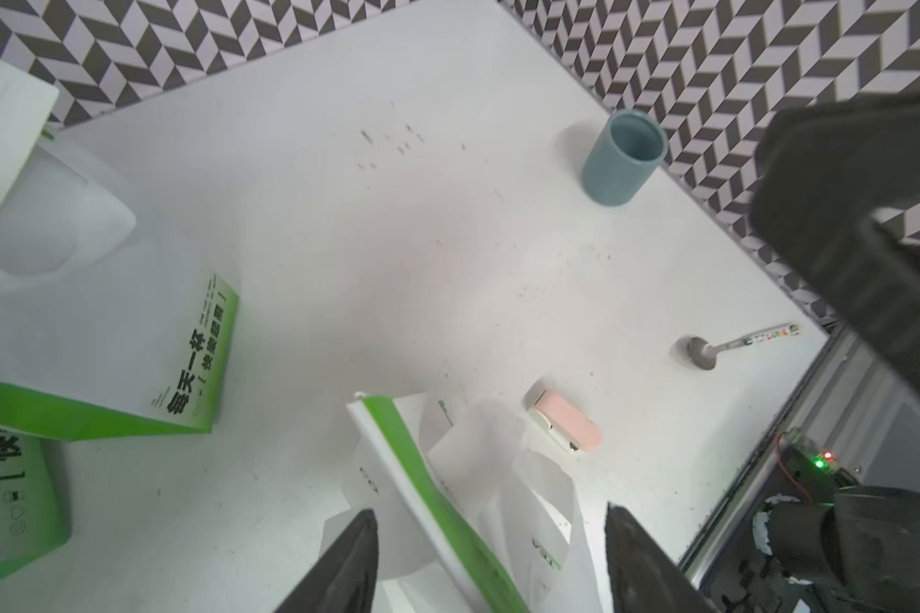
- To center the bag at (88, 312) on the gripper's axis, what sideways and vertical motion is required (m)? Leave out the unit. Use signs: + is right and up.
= (-0.212, +0.005)
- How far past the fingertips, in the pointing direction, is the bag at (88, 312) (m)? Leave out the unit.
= 0.112
